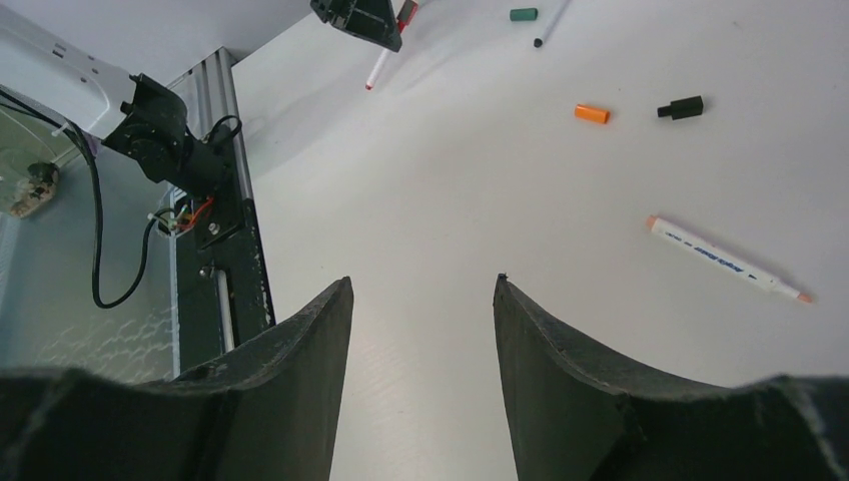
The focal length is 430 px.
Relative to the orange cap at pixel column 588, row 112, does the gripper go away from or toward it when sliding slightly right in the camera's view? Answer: toward
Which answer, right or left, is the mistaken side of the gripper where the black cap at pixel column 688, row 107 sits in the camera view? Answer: left
